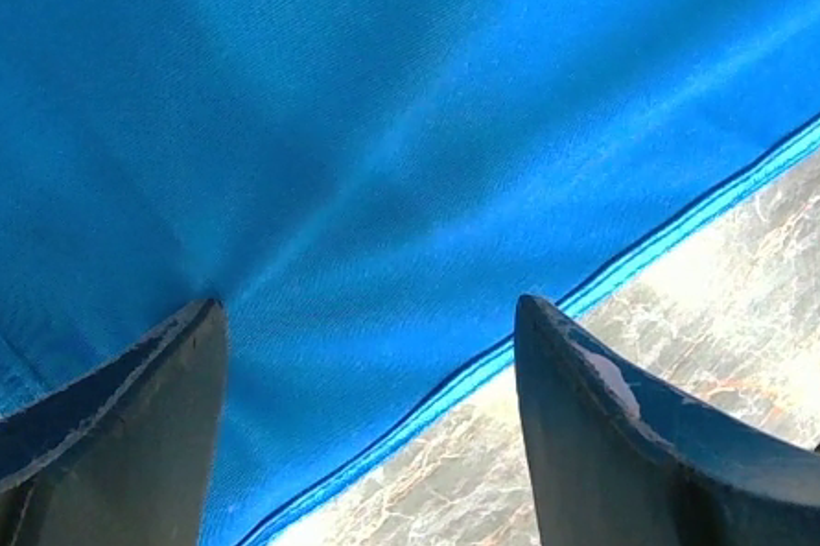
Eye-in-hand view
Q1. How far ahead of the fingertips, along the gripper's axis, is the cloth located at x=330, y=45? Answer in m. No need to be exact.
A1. 0.03

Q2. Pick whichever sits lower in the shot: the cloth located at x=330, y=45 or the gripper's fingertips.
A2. The gripper's fingertips

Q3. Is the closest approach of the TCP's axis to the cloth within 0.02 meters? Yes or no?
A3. No

